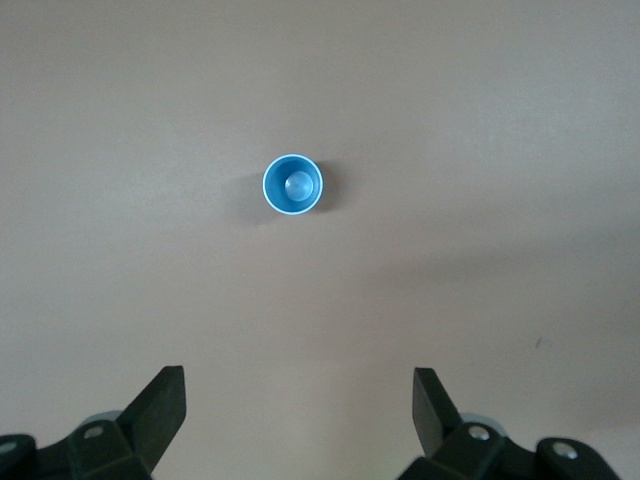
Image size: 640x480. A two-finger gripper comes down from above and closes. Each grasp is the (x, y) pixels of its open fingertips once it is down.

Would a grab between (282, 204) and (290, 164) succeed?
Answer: No

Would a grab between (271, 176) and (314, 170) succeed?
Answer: No

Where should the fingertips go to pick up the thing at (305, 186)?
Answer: [[262, 177], [325, 178]]

